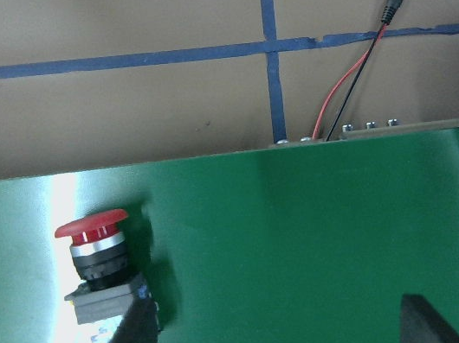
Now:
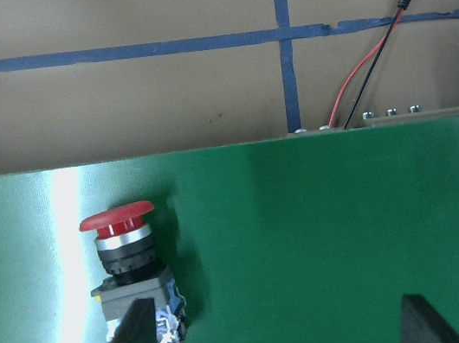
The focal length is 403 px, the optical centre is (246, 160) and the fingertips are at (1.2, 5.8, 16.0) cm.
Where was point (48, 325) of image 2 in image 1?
[25, 328]
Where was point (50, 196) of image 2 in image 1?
[30, 203]
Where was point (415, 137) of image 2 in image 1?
[394, 149]
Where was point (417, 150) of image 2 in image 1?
[397, 162]
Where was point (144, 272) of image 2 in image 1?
[115, 278]
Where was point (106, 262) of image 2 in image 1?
[79, 268]
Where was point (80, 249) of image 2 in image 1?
[55, 255]
